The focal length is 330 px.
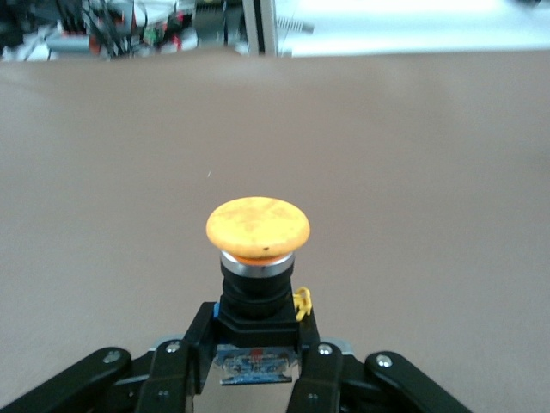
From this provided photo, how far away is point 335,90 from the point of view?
0.423m

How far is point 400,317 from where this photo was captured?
0.724 ft

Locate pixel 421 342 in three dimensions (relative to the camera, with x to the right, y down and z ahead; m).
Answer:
(0.091, 0.083, 0.209)

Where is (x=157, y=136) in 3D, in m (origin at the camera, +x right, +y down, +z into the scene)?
(-0.140, -0.086, 0.388)

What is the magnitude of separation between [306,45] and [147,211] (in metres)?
0.387

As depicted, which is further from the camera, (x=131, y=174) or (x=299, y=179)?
(x=131, y=174)

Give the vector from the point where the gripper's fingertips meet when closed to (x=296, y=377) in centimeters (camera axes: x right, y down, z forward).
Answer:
(2.0, 2.2, 0.3)

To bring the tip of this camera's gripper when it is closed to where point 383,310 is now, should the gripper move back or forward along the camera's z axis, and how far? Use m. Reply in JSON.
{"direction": "forward", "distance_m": 0.061}

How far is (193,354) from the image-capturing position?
0.398ft

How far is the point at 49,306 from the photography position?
0.808 feet

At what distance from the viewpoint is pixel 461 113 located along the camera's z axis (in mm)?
371

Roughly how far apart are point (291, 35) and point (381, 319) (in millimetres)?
514

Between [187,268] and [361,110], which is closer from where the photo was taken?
[187,268]

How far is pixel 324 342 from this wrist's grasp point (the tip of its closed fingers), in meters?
0.053

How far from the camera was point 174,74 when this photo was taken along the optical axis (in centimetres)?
49.3

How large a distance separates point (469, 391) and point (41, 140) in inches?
19.23

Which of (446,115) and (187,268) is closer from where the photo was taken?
(187,268)

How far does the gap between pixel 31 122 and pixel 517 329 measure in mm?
559

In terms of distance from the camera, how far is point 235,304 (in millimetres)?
128

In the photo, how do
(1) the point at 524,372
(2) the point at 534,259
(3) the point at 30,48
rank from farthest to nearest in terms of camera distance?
(3) the point at 30,48
(2) the point at 534,259
(1) the point at 524,372

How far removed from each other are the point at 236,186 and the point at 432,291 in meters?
0.189

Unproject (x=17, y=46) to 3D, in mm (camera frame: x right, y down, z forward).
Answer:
(-497, -313, 632)

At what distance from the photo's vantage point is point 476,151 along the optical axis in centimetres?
32.6

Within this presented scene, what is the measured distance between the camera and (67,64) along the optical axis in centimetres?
55.4

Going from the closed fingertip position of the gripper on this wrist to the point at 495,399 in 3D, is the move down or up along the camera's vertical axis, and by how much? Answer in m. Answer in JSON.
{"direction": "down", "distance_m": 0.044}

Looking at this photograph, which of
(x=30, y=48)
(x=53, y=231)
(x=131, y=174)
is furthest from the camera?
(x=30, y=48)

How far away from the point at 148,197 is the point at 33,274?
11.1 centimetres
